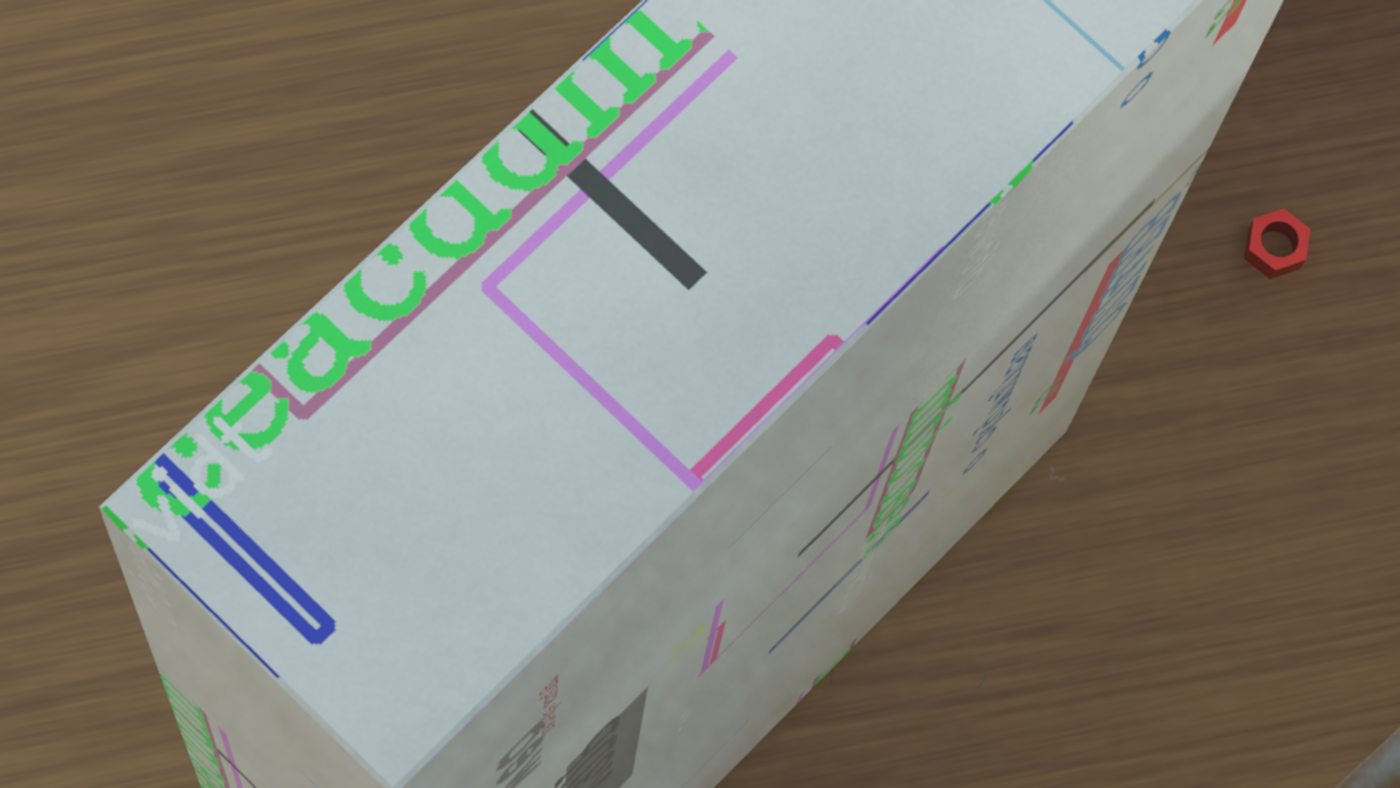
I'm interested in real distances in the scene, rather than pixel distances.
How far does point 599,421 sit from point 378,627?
4.2 centimetres

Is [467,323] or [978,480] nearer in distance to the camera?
[467,323]

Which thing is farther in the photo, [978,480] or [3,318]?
[3,318]

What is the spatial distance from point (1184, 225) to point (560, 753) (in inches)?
12.07

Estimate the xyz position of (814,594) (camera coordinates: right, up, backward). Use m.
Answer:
(0.021, -0.037, -0.709)

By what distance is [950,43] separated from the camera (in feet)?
1.796

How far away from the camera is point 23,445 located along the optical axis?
2.742 feet

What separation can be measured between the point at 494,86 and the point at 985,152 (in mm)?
337

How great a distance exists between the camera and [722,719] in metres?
0.741

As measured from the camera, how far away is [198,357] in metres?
0.844

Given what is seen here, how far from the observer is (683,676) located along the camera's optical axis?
65.1 centimetres

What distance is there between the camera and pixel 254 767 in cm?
61.4

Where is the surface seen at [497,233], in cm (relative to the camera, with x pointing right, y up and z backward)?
(-2.8, 2.2, -53.5)

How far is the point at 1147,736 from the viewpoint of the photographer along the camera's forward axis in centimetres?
83.0

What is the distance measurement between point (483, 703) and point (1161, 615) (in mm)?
347

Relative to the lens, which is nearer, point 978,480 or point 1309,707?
point 978,480

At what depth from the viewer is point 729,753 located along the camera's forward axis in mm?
795
